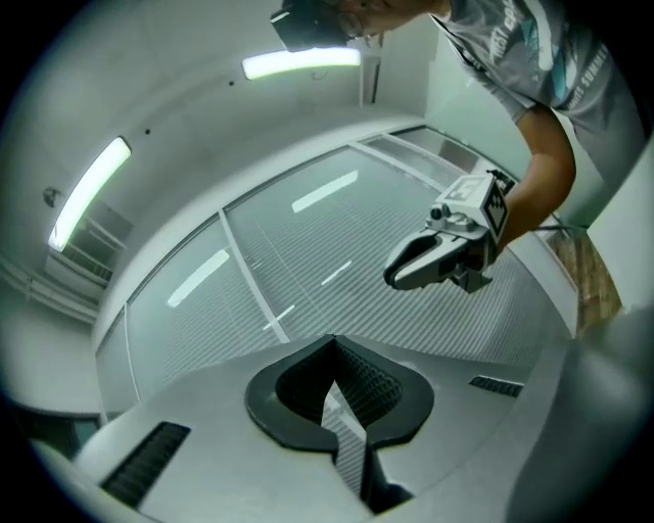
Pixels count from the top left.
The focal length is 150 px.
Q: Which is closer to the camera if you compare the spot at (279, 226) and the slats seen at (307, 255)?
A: The closer one is the slats seen at (307, 255).
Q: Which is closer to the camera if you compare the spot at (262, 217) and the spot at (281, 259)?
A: The closer one is the spot at (281, 259).
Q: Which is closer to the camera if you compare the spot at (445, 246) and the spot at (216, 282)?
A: The closer one is the spot at (445, 246).
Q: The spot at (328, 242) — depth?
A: The spot at (328, 242) sits about 792 mm away.
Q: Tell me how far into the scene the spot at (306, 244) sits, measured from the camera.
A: About 799 mm.
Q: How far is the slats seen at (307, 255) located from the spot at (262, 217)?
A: Approximately 464 mm.
